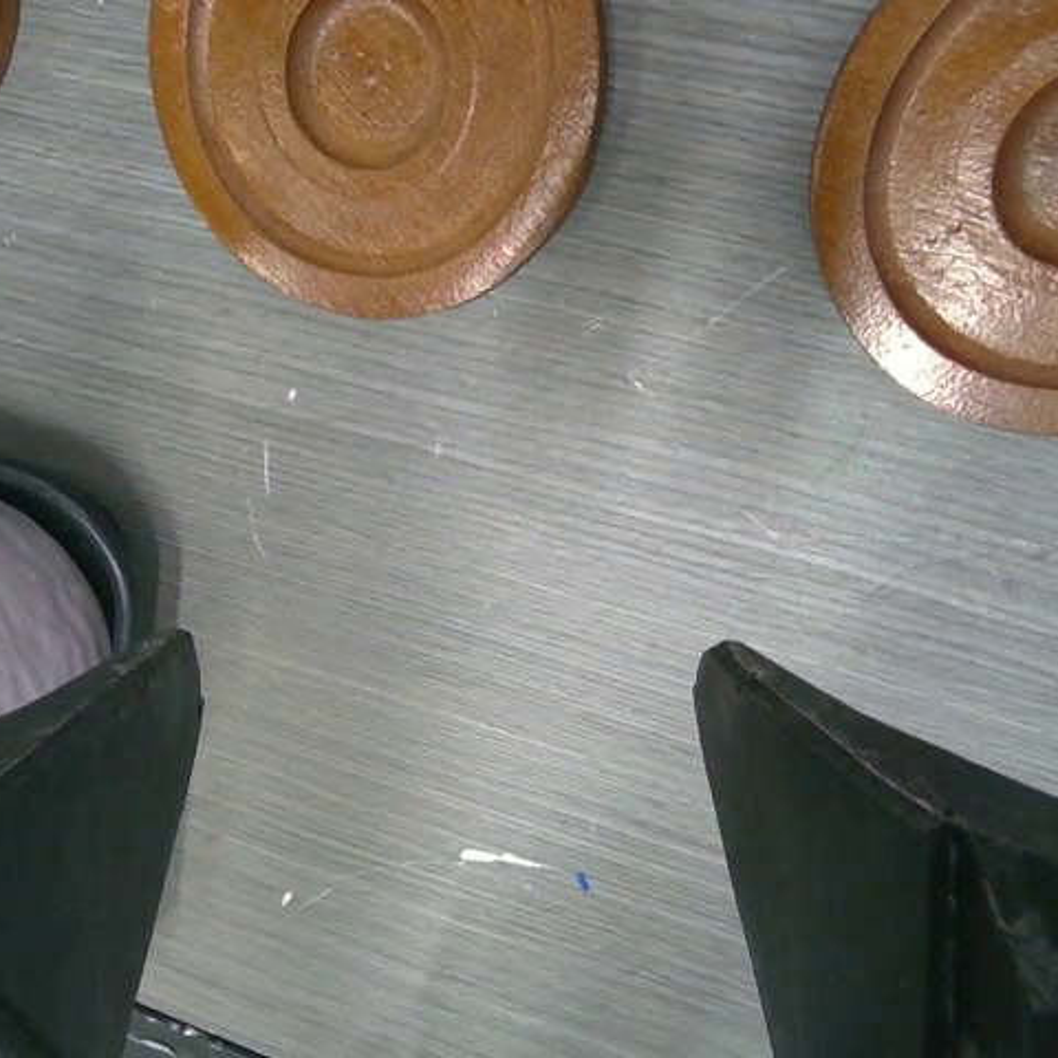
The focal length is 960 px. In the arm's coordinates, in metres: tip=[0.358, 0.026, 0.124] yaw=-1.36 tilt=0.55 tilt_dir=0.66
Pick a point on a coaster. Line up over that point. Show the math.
Coaster: pixel (382, 122)
Going straight down, the gripper lands at: (565, 453)
Error right in the picture ≈ -0.044 m
Error up in the picture ≈ 0.080 m
Picture right, in the arm's axes = (cos(yaw), sin(yaw)) = (cos(-1.36), sin(-1.36)) = (0.209, -0.978)
Picture up, in the arm's axes = (-sin(yaw), cos(yaw)) = (0.978, 0.209)
Move = error right * picture right + error up * picture up = -0.044 * (0.209, -0.978) + 0.080 * (0.978, 0.209) = (0.069, 0.060) m
Goal = tip + move = (0.358, 0.026) + (0.069, 0.060) = (0.427, 0.086) m
Distance to move = sqrt(0.069^2 + 0.060^2) = 0.091 m
Lined up before the move (within 0.02 m)? 0.091 >= 0.02, so no
